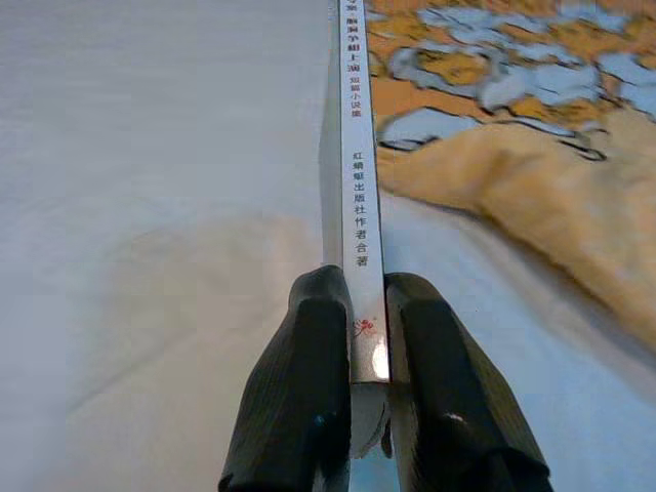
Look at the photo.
[request] Say whether pixel column 91, row 411 is located less than 16 centimeters from the camera that shot this.
[reply] No.
[request] Which has the larger depth value, pixel column 157, row 187 or the thin book at pixel column 356, row 155? Reply in plain English.
[reply] Farther: pixel column 157, row 187
[request] Give the range difference of pixel column 400, row 166 relative to pixel column 352, row 299. In centimetres, please. Reply in plain English.
[reply] 29.2 centimeters.
[request] Is pixel column 236, row 429 farther from the camera than pixel column 509, row 24, or is it the other way around? Reply in plain English.
[reply] Pixel column 509, row 24 is further away.
[request] the depth at pixel column 175, row 461? In centimetres, please. Reply in plain English.
[reply] Pixel column 175, row 461 sits about 22.2 centimeters away.
[request] dist pixel column 157, row 187 to the thin book at pixel column 356, row 155? In centimetres, please. Reply in plain English.
[reply] Roughly 32.5 centimeters.
[request] Between pixel column 236, row 429 and pixel column 91, row 411, how far is it? In centimetres, please. Reply in plain English.
[reply] 22.3 centimeters
